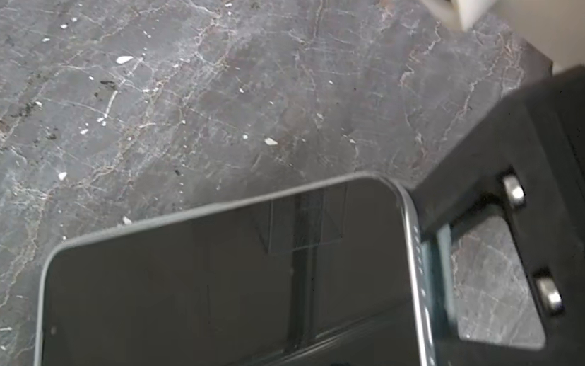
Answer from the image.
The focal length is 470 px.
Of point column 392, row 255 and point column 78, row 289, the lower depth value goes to point column 392, row 255.
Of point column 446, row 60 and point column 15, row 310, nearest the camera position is point column 15, row 310.
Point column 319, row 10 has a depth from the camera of 31.7 cm.
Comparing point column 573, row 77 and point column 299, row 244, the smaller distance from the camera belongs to point column 573, row 77.
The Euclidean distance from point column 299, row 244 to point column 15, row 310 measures 17.0 cm.
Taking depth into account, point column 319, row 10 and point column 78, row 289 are 22.7 cm apart.
